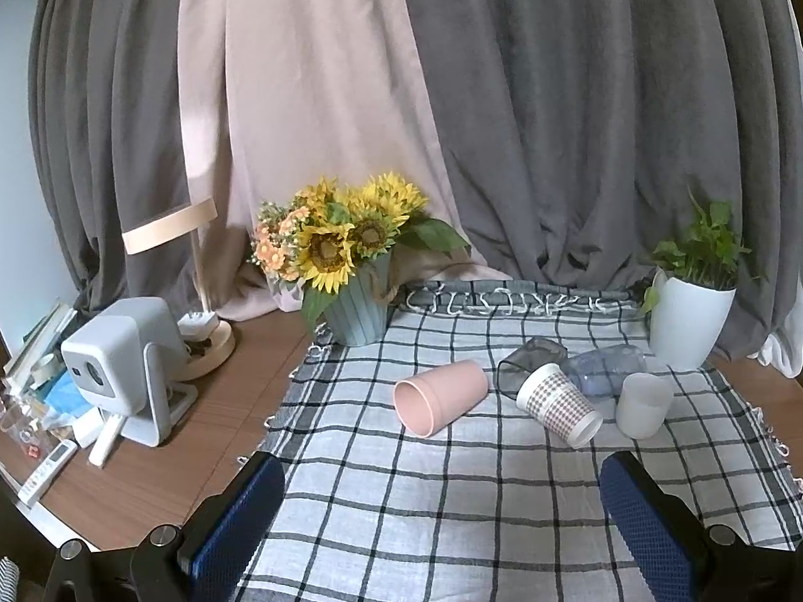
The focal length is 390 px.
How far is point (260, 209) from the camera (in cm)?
46.3
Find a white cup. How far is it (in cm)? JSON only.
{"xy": [646, 395], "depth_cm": 41.1}
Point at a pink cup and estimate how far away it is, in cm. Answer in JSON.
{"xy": [437, 395], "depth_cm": 43.0}
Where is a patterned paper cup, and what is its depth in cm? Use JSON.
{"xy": [549, 395], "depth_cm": 43.4}
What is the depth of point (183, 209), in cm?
45.7
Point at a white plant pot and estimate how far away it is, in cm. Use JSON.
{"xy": [689, 316], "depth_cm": 48.6}
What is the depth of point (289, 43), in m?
0.457
